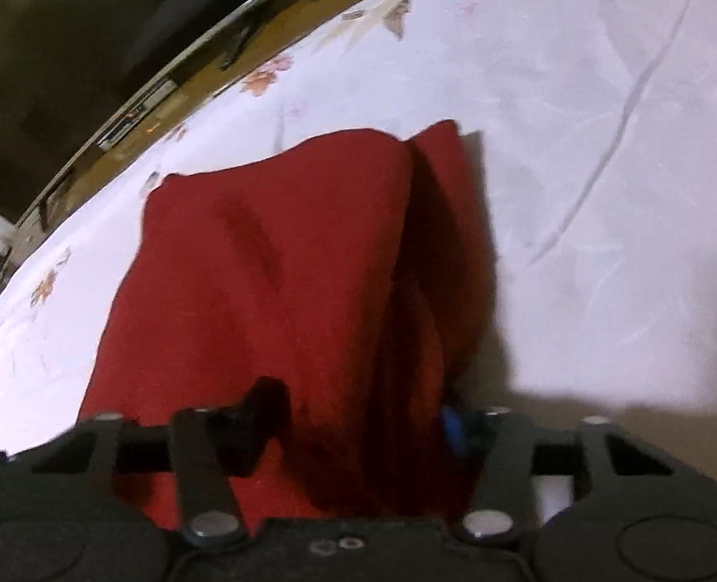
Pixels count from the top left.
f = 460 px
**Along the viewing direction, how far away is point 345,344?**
13.8 centimetres

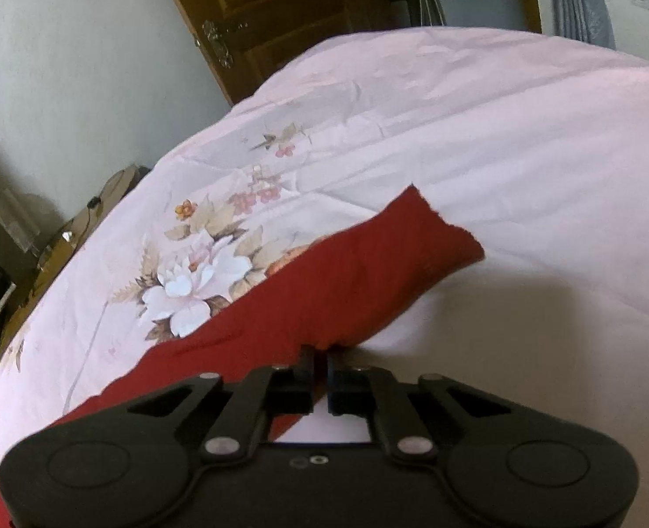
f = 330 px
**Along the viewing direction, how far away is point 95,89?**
79.9 centimetres

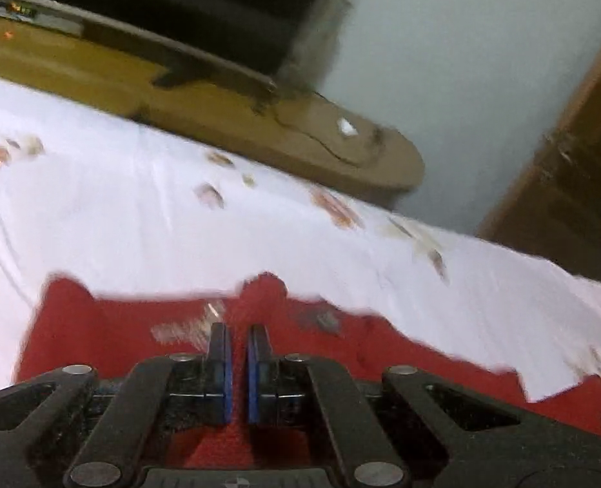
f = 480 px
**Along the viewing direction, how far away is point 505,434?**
7.1 centimetres

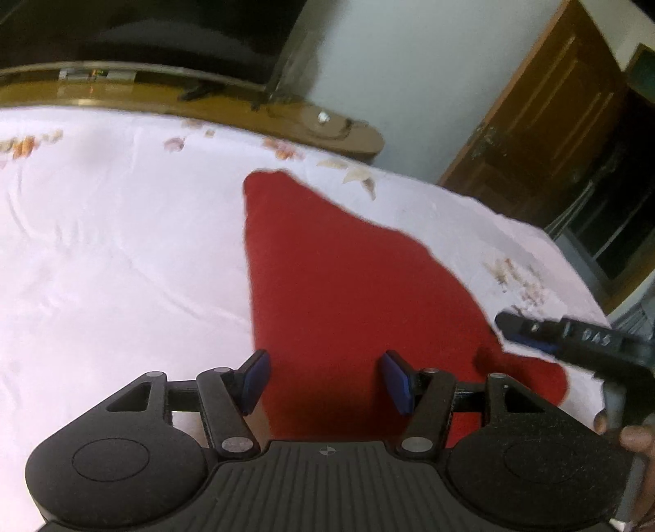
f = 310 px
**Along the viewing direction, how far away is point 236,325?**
21.7 centimetres

